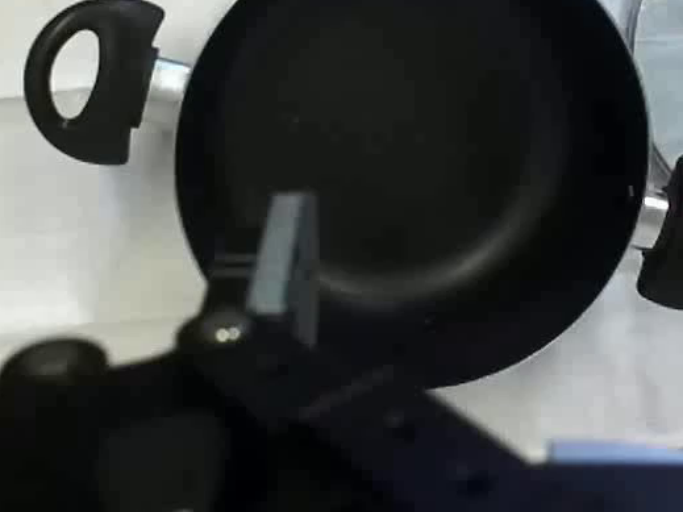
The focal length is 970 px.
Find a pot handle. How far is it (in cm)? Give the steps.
Pixel: (121, 19)
Edge pixels: (27, 59), (147, 89)
Span in pixels = sqrt((147 - 27)^2 + (89 - 59)^2) = 124 px
Real span: about 5.8 cm
Depth = focal length * real span / span in pixels = 970 * 5.8 / 124 = 45.4 cm
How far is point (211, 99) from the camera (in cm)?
53.6
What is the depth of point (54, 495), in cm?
9.0
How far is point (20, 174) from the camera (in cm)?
57.4
